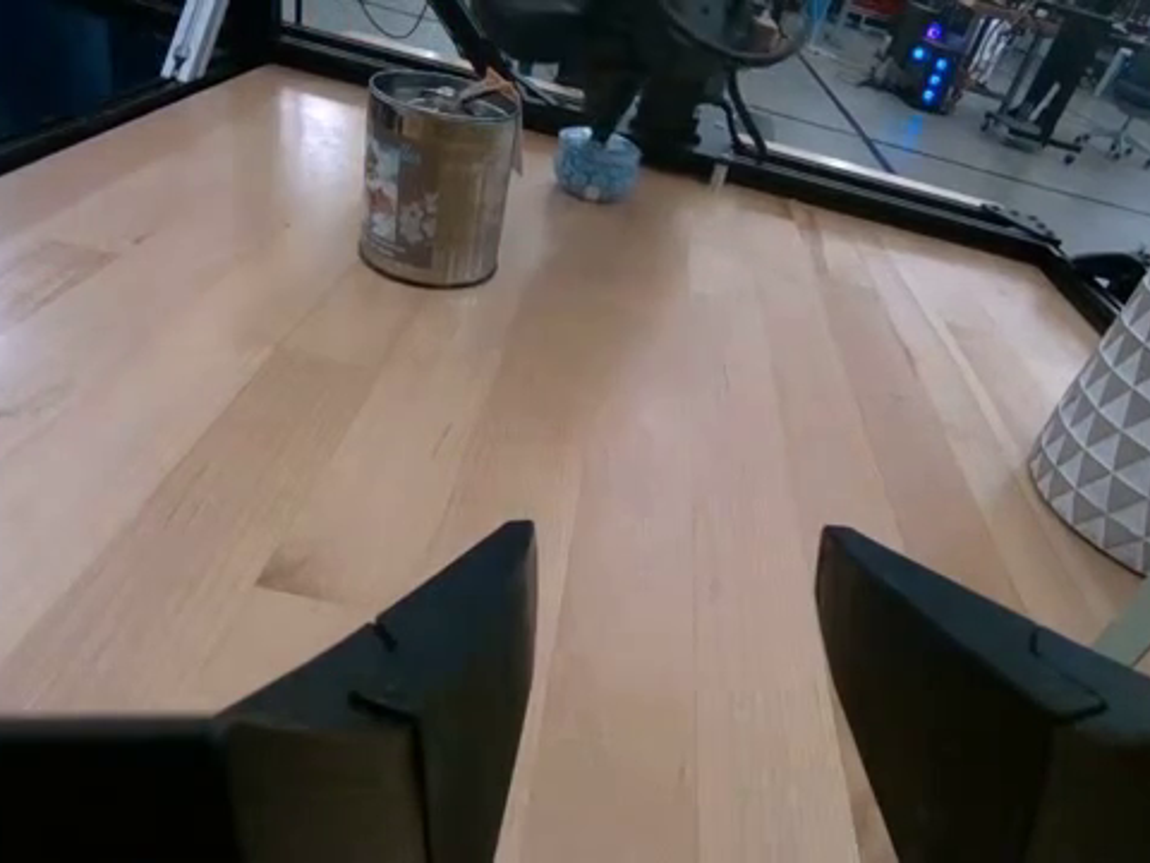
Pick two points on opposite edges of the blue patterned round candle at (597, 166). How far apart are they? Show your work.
Real span ≈ 5.9 cm
Endpoints: (557, 158), (637, 174)
Span in the image = √((637 − 557)² + (174 − 158)²) = 82 px
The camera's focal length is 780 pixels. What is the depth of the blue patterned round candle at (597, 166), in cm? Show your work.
Distance from the camera = focal length × real span ÷ span in the image = 780 × 5.9 ÷ 82 = 56.1 cm
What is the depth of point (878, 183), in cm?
73.0
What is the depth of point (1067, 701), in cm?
6.1
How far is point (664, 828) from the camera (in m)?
0.210
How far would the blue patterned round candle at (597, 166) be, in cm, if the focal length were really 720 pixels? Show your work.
Distance from the camera = focal length × real span ÷ span in the image = 720 × 5.9 ÷ 82 = 51.8 cm
